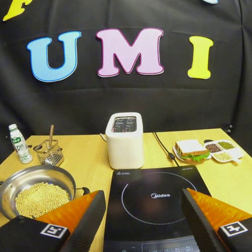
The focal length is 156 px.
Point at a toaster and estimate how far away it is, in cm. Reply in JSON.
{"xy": [124, 140], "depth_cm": 49.4}
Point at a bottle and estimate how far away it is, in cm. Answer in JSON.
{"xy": [18, 143], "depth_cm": 51.5}
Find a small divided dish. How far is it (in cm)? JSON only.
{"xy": [224, 149], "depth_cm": 61.5}
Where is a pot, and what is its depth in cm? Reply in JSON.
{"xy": [36, 190], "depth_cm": 39.9}
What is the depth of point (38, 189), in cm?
40.6
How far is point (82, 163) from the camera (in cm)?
59.4
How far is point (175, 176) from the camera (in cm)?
45.1
